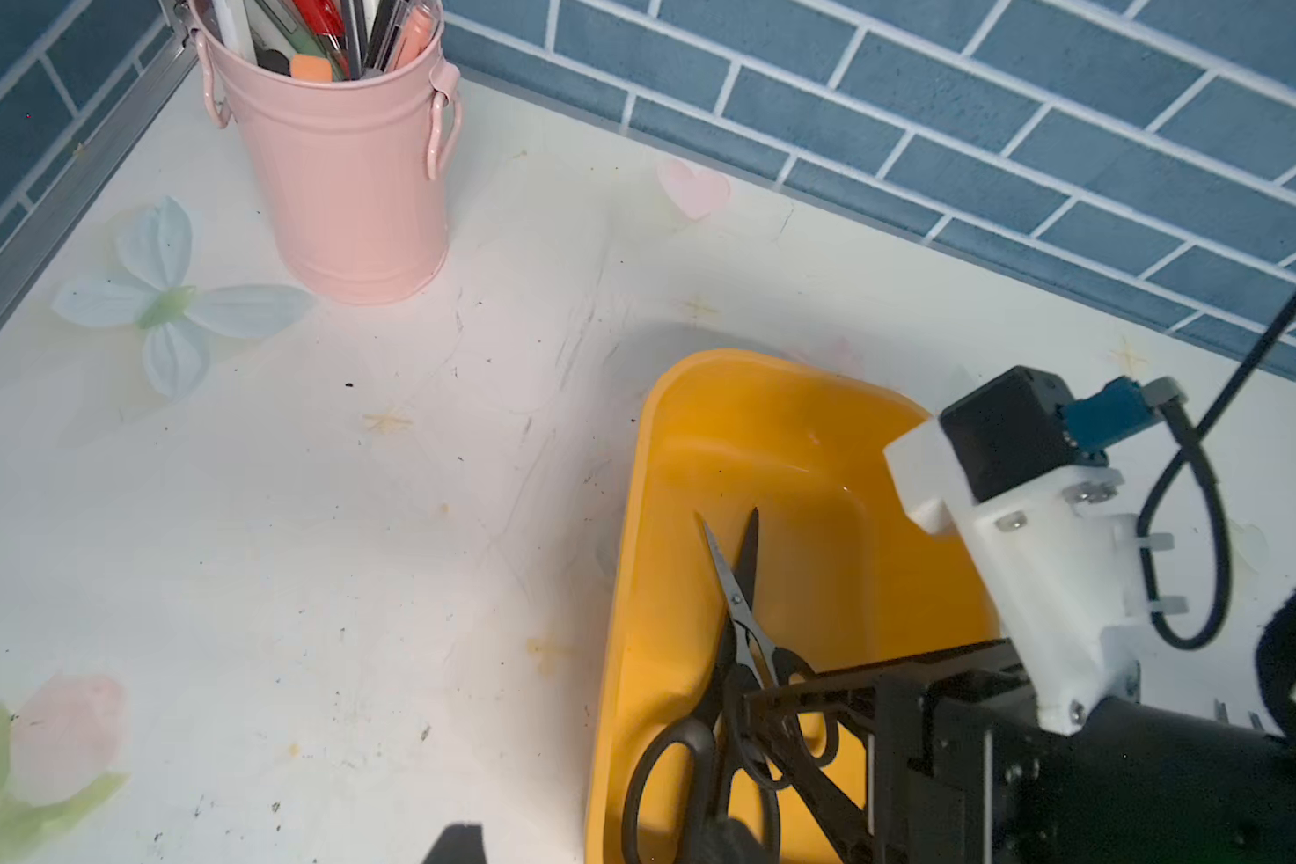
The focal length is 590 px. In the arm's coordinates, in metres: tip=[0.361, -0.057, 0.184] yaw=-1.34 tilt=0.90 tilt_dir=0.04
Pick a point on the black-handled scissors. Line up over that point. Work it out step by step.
Black-handled scissors: pixel (749, 651)
Going straight down, the gripper lands at: (504, 785)
Offset right in the picture ~ 0.110 m
Offset up in the picture ~ 0.051 m
Picture right, in the arm's axes = (cos(yaw), sin(yaw)) = (cos(-1.34), sin(-1.34)) = (0.229, -0.973)
Picture up, in the arm's axes = (-sin(yaw), cos(yaw)) = (0.973, 0.229)
Move = offset right * picture right + offset up * picture up = 0.110 * (0.229, -0.973) + 0.051 * (0.973, 0.229) = (0.075, -0.095) m
Goal = tip + move = (0.361, -0.057) + (0.075, -0.095) = (0.436, -0.152) m
Distance to move = sqrt(0.075**2 + (-0.095)**2) = 0.121 m
Lined up already (within 0.02 m)? 0.121 >= 0.02, so no
